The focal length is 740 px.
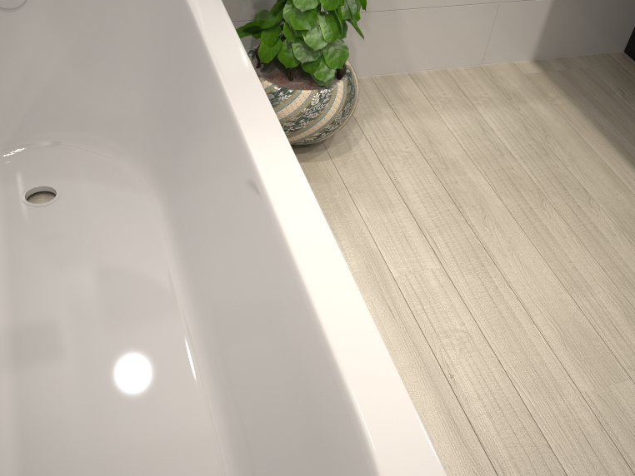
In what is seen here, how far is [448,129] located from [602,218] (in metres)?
0.61

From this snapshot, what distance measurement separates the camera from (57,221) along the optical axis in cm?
208

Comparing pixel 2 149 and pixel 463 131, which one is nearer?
pixel 2 149

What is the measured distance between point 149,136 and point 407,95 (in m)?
1.06

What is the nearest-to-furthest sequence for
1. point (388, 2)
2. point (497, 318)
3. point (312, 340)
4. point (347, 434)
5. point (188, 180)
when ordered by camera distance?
1. point (347, 434)
2. point (312, 340)
3. point (188, 180)
4. point (497, 318)
5. point (388, 2)

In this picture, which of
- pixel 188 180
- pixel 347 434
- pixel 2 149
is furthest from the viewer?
pixel 2 149

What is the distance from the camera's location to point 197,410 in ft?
5.60

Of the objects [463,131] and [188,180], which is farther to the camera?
[463,131]

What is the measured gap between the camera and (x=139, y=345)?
1.82m

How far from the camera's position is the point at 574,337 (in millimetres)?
2032

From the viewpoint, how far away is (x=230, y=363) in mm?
1630

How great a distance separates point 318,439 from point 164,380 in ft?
2.28

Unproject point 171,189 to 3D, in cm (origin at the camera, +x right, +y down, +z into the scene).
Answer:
(-42, -14, 209)

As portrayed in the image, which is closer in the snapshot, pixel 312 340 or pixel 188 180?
pixel 312 340

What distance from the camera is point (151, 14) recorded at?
1959 mm

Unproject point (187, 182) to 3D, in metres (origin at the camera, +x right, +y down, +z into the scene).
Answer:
(-0.34, -0.14, 1.91)

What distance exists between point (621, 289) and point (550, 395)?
1.59ft

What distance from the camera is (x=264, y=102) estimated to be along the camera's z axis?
1498 millimetres

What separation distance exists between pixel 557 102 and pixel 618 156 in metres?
0.35

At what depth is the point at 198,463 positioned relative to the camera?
1.62 m

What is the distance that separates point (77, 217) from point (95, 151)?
0.96 feet

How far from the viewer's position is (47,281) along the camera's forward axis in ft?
6.32

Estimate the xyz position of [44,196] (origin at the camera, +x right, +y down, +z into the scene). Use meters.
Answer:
(-0.81, -0.12, 2.20)
